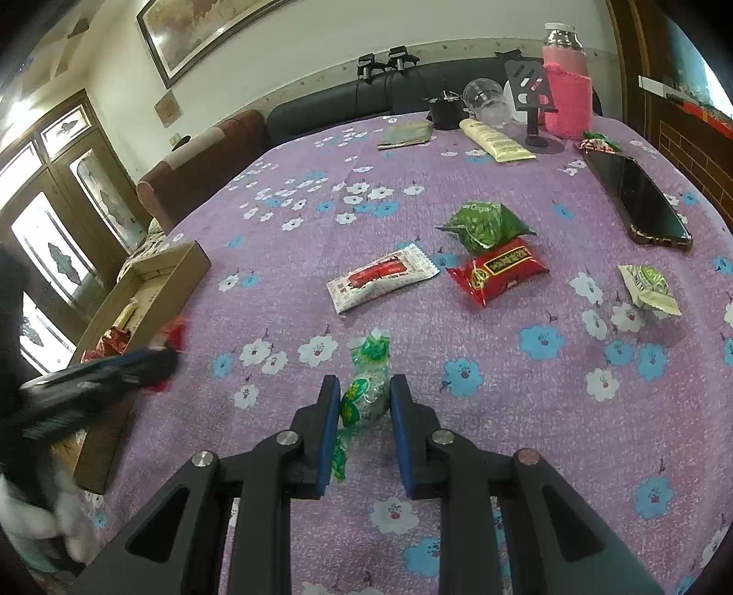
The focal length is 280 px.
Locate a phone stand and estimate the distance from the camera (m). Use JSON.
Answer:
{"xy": [534, 106], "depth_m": 0.240}

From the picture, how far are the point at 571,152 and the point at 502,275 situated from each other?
27.1cm

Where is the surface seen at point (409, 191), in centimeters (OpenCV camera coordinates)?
(4.5, -12.0, 26.6)

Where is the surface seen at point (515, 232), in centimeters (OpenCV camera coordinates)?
(9.7, -5.0, 15.8)

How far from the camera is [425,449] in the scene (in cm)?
7.5

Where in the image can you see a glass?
(480, 97)

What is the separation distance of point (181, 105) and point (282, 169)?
2220 mm

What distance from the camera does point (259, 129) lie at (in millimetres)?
1496

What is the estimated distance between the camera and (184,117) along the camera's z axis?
158.9 centimetres

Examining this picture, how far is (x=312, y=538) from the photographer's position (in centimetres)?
9.7

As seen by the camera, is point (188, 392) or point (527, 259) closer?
point (527, 259)

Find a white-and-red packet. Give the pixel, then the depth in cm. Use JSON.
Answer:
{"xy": [379, 281], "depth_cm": 18.1}

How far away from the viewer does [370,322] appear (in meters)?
0.17

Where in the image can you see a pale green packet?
[648, 287]

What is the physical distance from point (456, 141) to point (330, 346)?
1.149ft

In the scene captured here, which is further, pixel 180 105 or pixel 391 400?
pixel 180 105

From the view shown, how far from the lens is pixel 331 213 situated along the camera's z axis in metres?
0.28

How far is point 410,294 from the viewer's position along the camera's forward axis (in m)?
0.18

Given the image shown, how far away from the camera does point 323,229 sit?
10.40 inches

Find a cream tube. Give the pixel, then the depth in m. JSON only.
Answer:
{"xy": [497, 139], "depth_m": 0.273}

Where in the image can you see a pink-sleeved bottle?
(565,91)

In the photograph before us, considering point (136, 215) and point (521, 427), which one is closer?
point (521, 427)

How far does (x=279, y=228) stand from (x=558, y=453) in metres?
0.32
